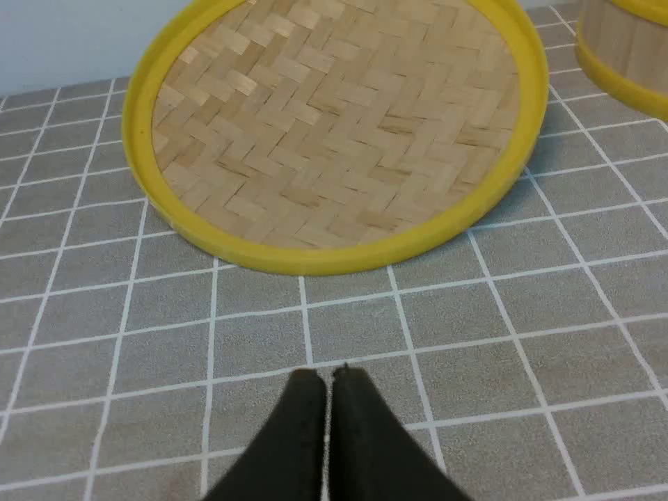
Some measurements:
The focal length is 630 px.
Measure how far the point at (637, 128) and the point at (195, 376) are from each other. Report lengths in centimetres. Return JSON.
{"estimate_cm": 31.1}
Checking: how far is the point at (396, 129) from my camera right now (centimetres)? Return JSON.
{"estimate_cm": 39.5}
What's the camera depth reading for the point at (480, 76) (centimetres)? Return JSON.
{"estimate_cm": 39.3}
